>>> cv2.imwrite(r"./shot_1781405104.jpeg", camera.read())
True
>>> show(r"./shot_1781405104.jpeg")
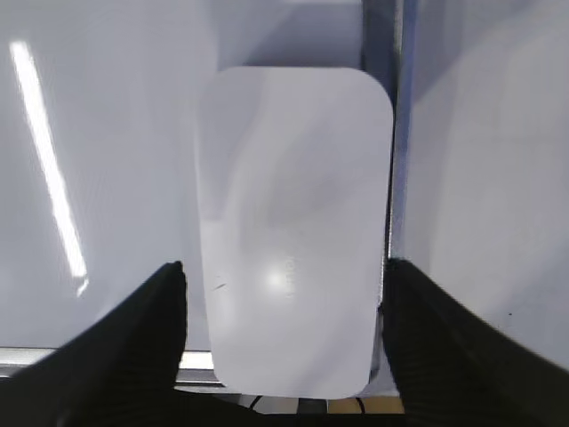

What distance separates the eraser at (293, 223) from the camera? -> 6.0 inches
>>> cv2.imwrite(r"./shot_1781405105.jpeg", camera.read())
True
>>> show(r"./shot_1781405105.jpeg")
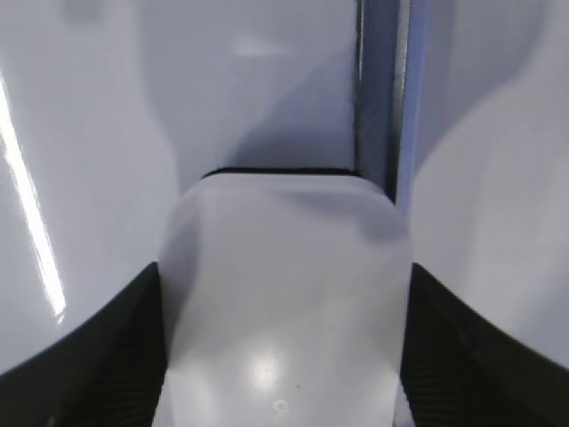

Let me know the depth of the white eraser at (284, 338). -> 4.2 inches
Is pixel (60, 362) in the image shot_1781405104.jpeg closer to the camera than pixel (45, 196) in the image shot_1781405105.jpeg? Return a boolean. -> true
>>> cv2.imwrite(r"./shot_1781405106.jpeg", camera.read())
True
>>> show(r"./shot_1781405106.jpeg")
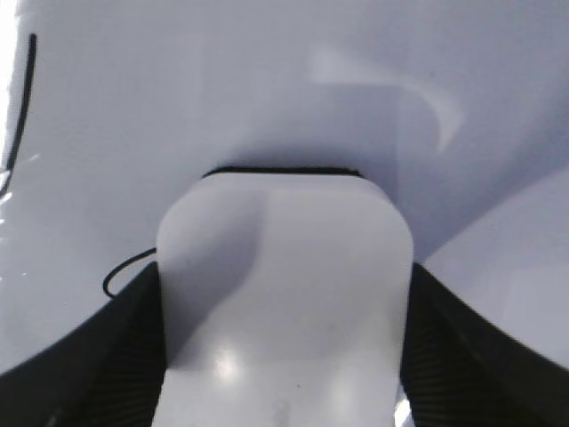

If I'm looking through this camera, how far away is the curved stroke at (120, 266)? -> 6.2 inches
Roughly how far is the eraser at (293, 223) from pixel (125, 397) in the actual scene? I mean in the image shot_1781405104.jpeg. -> 3.2 inches
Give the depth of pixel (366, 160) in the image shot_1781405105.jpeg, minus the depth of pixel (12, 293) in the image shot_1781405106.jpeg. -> -0.9 inches
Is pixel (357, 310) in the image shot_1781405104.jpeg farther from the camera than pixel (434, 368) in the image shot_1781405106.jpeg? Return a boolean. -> true
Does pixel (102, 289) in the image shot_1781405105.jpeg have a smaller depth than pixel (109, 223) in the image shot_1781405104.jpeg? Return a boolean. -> true
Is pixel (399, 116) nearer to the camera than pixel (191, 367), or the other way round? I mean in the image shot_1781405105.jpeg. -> pixel (191, 367)
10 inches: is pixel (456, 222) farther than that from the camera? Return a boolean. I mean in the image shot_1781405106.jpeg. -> false
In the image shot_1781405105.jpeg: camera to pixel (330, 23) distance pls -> 4.9 inches
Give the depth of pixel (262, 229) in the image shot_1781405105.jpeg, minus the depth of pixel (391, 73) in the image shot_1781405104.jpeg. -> -2.3 inches
